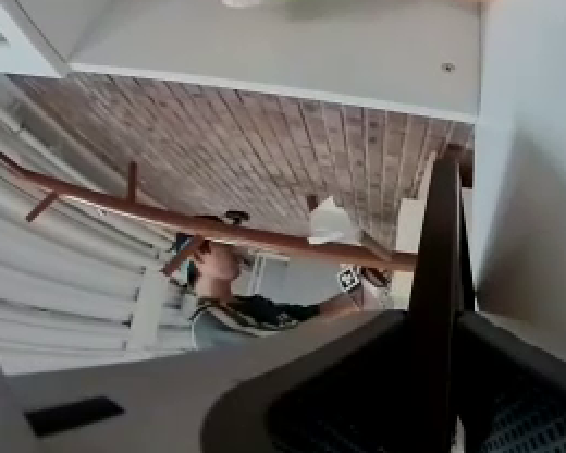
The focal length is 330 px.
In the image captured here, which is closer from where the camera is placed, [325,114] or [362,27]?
[362,27]

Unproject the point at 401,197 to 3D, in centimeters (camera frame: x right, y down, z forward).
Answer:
(47.0, -11.1, 128.6)

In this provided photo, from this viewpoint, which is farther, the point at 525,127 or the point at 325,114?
the point at 325,114

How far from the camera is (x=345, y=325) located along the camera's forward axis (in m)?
0.104

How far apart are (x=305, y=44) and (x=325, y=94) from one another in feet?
0.225

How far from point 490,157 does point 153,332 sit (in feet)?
11.811

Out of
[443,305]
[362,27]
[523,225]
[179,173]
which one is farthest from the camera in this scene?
[179,173]

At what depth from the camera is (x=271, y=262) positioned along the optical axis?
3202 millimetres

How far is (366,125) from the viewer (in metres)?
0.868

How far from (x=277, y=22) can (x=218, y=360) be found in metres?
0.361

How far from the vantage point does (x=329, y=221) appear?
21.66 inches

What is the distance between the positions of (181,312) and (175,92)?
3132 mm

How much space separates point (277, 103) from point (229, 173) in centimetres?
71.7

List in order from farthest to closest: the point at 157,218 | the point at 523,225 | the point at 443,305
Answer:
the point at 157,218 → the point at 523,225 → the point at 443,305

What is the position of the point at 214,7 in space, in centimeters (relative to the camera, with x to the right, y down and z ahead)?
(-10.4, -25.7, 37.4)

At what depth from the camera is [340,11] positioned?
32.7 cm

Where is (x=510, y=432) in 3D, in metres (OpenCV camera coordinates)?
(0.055, 0.061, 0.072)

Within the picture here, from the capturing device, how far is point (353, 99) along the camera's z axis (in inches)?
11.73

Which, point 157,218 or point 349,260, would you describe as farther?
point 157,218

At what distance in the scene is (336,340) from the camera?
0.303 ft

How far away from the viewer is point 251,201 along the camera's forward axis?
1925mm

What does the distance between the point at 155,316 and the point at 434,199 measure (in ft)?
11.778

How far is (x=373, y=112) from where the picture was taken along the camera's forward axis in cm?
80.2
